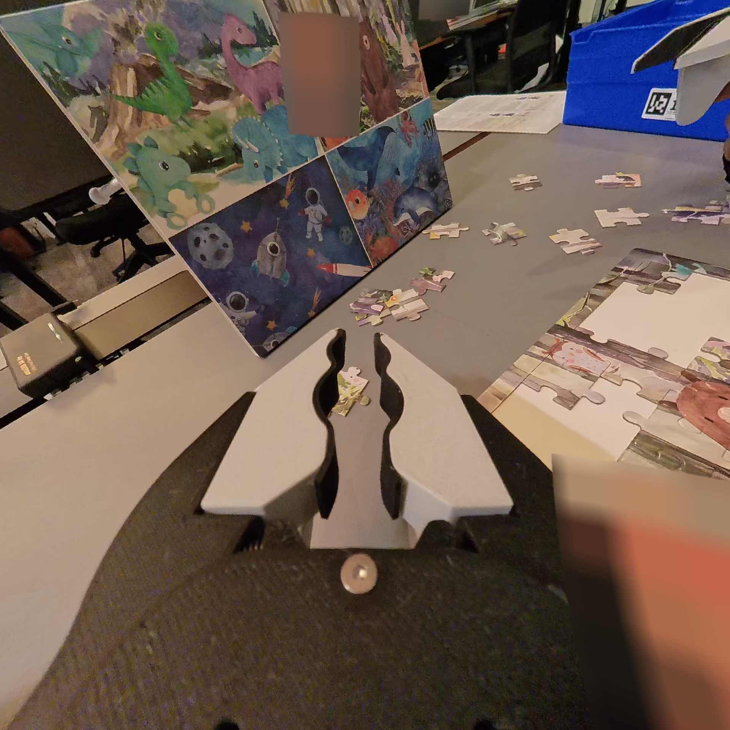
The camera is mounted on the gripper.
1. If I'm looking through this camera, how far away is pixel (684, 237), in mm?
Estimated at 263 mm.
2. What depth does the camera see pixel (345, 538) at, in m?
0.165 m, roughly.
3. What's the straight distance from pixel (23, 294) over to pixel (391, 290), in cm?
approx 334.4 cm
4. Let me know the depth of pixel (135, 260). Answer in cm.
Estimated at 185.7 cm.
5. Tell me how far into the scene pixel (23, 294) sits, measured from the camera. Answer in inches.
About 91.5 in.
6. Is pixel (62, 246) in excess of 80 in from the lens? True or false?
true
